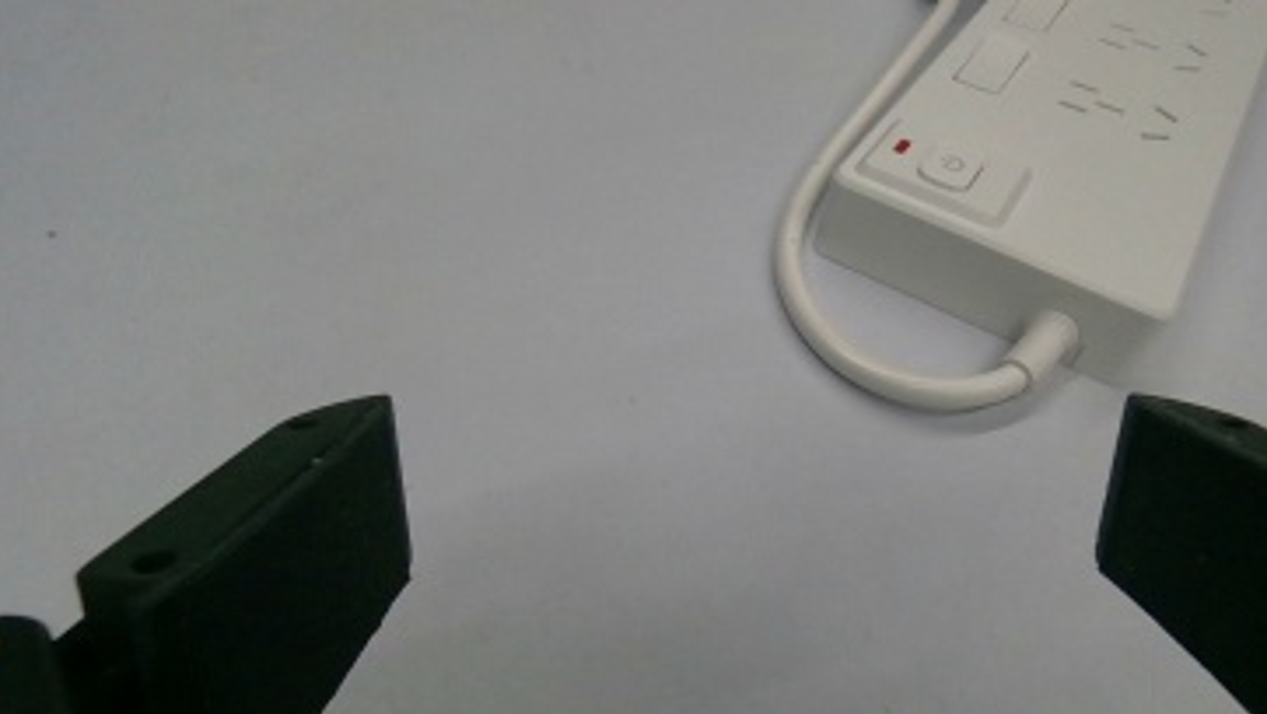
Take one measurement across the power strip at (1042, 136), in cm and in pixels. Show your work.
True size ≈ 8.5 cm
Endpoints: (909, 89), (1212, 197)
Size in the image = √((1212 − 909)² + (197 − 89)²) = 322 px
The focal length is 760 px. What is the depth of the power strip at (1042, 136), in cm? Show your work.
Distance = focal length × true size ÷ size in the image = 760 × 8.5 ÷ 322 = 20.1 cm
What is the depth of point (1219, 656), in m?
0.081
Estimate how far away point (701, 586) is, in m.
0.154
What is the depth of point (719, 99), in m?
0.253
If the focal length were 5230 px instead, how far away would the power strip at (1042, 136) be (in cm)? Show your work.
Distance = focal length × true size ÷ size in the image = 5230 × 8.5 ÷ 322 = 138.1 cm
